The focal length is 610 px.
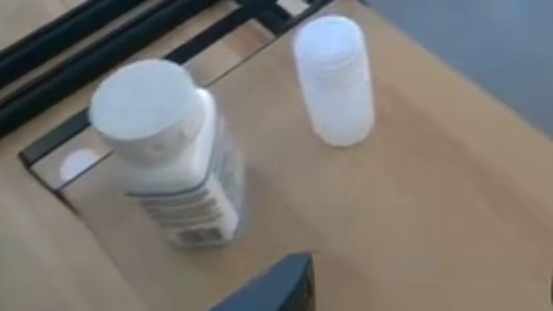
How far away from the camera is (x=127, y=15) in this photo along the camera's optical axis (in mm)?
621

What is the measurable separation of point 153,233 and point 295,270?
0.715ft

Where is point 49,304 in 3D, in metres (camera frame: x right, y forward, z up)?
(-0.161, 0.467, -0.108)

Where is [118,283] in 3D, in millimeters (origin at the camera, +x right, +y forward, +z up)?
(-112, 464, -94)

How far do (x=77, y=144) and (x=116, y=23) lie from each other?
1.008 ft

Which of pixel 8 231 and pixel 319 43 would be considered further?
pixel 8 231

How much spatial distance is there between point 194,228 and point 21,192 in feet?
1.006

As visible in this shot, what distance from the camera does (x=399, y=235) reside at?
0.275m

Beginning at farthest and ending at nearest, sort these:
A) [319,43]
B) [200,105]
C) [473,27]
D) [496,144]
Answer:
[473,27]
[496,144]
[319,43]
[200,105]

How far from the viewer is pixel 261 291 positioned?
8.9 cm

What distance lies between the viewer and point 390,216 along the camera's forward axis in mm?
282

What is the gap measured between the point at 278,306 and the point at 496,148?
0.776ft

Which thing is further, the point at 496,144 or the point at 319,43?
the point at 496,144

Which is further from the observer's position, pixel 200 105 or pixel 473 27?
pixel 473 27

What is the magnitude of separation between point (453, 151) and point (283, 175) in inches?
3.39

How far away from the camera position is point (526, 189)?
0.897ft

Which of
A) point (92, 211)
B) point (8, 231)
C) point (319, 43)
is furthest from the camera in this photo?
point (8, 231)

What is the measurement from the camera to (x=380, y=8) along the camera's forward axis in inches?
68.25

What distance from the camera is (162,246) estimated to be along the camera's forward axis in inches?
11.81

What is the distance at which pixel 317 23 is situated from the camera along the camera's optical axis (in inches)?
10.87

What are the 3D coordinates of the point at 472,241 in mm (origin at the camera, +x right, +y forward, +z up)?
(90, 266, -39)

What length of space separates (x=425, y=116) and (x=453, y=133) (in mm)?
18

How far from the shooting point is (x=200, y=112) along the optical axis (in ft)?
0.809
